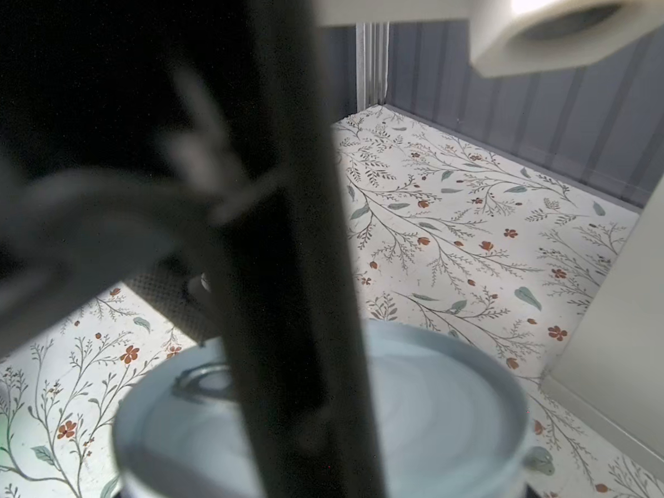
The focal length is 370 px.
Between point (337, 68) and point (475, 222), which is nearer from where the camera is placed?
point (475, 222)

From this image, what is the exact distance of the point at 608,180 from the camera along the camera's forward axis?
53.6 cm

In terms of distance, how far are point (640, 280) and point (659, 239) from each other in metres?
0.03

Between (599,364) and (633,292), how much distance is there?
0.220 feet

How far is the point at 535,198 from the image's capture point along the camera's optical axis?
0.51 metres

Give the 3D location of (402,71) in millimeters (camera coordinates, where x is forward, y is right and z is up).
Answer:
(747, 137, 324)

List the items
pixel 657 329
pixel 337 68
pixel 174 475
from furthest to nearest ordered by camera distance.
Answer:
pixel 337 68, pixel 657 329, pixel 174 475

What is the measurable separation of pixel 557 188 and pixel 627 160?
89 mm

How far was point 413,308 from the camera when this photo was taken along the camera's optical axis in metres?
0.40

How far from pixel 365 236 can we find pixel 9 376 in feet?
1.33

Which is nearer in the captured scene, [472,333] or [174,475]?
[174,475]

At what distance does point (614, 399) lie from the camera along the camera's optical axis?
27.2 cm

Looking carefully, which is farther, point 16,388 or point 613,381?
point 16,388

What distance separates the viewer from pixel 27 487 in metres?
0.29

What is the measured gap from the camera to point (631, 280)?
22.7 centimetres

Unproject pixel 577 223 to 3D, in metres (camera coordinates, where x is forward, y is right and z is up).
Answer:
(0.473, 0.306, 0.030)

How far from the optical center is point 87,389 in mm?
352

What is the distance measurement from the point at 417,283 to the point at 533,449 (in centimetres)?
18.3

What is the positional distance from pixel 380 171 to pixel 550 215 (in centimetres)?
24.3

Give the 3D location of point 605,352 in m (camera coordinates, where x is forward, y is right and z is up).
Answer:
(0.261, 0.190, -0.067)

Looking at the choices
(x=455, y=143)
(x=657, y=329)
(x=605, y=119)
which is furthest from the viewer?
(x=455, y=143)

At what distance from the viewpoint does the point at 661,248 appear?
20.8cm

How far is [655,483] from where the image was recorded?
0.27 m
